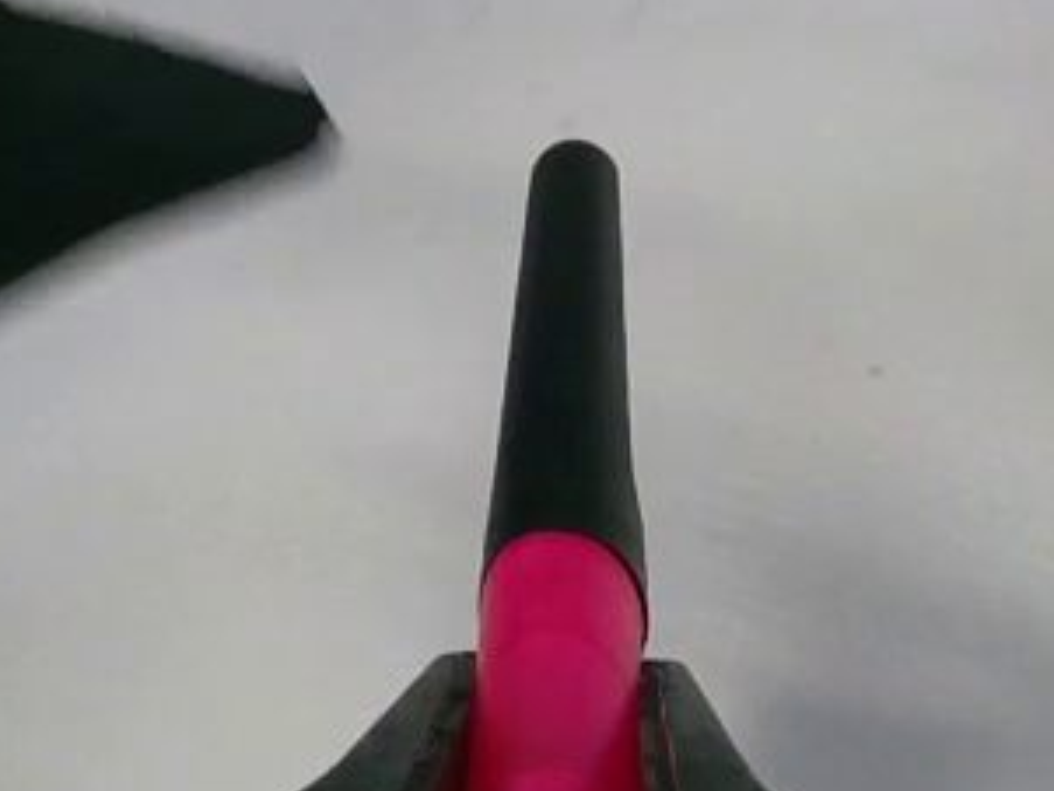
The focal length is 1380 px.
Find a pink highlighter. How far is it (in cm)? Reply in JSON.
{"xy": [537, 614], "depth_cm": 13.5}
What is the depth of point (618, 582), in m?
0.143
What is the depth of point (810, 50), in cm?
39.4
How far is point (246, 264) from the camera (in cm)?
46.4
